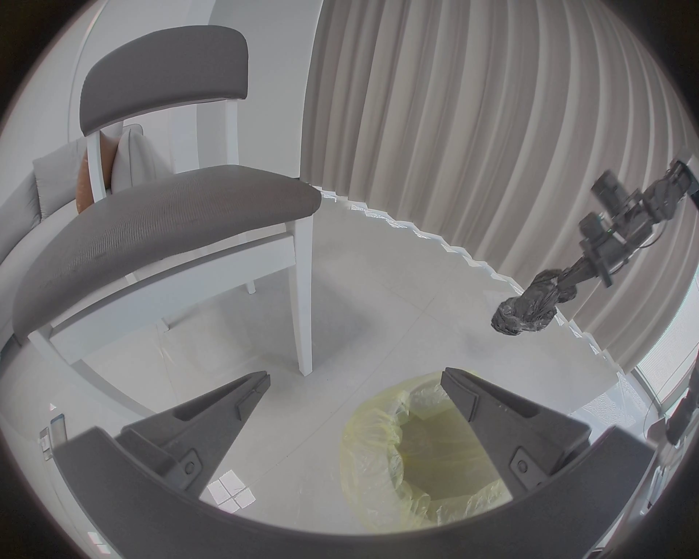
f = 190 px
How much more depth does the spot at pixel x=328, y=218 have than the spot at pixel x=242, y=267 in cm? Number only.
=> 110.3
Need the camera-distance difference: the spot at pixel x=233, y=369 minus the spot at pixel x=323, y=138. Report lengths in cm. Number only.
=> -106.9
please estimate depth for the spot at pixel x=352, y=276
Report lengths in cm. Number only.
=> 80.9
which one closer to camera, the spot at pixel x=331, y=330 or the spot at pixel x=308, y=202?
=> spot at pixel x=308, y=202
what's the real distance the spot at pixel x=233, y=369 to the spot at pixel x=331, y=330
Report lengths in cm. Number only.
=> 30.9
